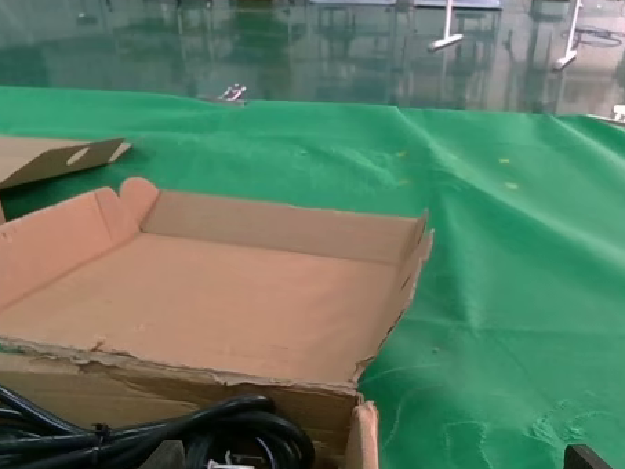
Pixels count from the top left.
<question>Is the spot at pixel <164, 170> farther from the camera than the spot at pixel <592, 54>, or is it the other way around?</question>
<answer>spot at pixel <592, 54></answer>
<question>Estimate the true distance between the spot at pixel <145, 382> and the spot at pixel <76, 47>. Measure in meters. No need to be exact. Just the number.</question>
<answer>3.8</answer>
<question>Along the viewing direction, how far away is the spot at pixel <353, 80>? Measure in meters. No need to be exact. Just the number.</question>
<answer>2.9</answer>
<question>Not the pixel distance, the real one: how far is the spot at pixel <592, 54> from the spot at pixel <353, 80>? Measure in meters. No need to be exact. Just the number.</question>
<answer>1.6</answer>
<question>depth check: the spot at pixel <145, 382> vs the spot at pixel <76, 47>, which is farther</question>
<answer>spot at pixel <76, 47></answer>
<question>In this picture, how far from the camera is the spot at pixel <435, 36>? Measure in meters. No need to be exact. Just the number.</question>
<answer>3.6</answer>
